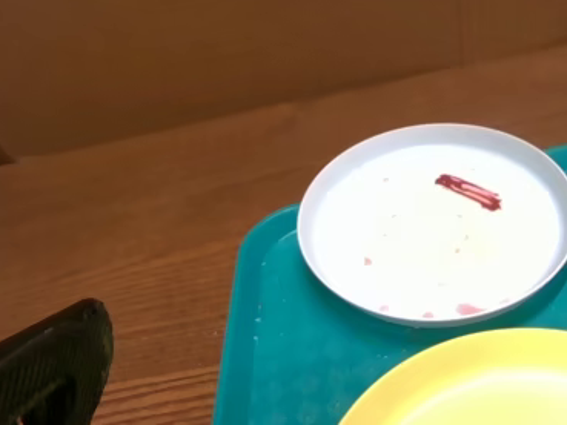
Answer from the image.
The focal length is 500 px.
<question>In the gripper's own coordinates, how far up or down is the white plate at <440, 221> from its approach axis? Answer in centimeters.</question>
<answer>You'd move 12.8 centimeters down.</answer>
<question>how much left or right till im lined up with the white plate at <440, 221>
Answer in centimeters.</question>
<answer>Best guess: 6.0 centimeters right.</answer>
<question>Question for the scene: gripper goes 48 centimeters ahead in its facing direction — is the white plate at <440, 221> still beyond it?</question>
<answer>no</answer>
